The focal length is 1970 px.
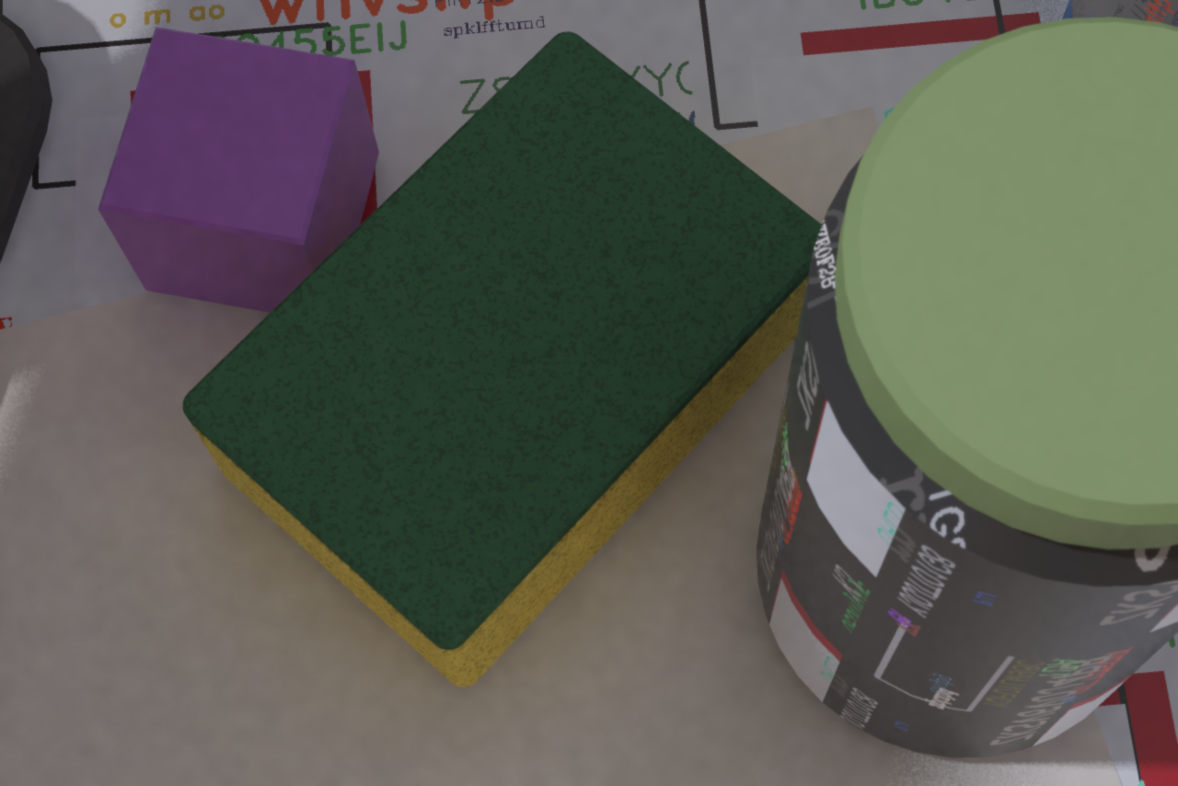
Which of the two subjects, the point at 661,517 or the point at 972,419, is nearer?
the point at 972,419

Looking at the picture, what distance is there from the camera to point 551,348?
1.231 feet

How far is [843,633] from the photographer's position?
0.34 meters

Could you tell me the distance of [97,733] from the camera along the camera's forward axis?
391mm

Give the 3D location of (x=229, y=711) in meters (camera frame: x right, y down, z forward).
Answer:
(-0.071, 0.063, 0.392)

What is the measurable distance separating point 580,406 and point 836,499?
91 millimetres

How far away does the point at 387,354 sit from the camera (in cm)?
37.5

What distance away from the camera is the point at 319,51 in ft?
1.46

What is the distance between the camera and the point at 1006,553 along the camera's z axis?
260mm

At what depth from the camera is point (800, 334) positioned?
287 mm

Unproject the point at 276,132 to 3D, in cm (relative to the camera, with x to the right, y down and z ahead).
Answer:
(-6.2, -5.2, 39.0)

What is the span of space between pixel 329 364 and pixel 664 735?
0.321 feet

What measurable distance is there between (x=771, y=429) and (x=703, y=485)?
19 millimetres

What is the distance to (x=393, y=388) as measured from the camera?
37.3 centimetres

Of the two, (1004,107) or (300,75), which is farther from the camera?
(300,75)

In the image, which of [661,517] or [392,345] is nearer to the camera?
[392,345]

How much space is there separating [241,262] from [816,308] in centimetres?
16.1
